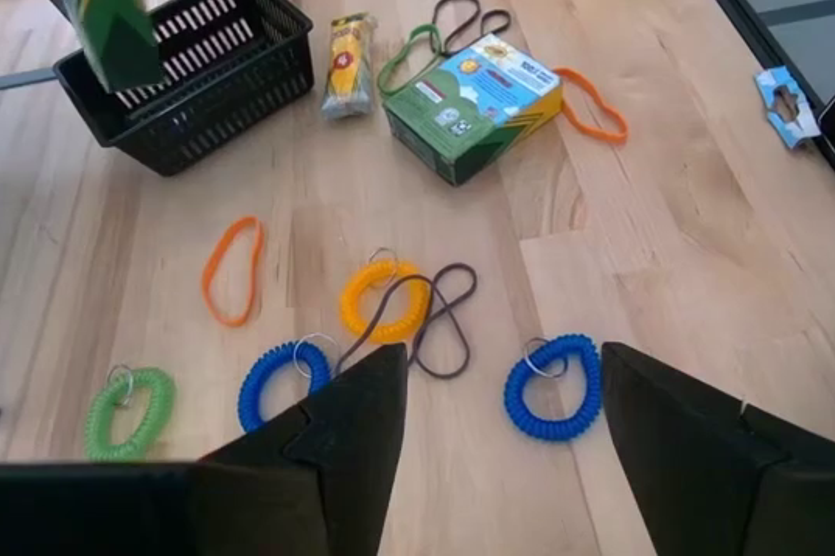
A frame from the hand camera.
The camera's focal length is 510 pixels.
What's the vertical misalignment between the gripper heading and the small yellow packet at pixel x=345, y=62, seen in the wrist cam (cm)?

7.9 cm up

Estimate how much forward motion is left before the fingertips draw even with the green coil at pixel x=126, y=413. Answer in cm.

13.8 cm

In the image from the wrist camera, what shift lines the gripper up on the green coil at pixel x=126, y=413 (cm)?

19.6 cm left, 10.9 cm down

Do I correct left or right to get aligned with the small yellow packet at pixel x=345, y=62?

left

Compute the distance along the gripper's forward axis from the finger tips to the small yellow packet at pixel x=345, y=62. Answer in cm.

28.7 cm

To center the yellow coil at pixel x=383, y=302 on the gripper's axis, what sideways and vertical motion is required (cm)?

5.5 cm left, 5.5 cm down

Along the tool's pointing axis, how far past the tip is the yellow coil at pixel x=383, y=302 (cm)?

17.0 cm

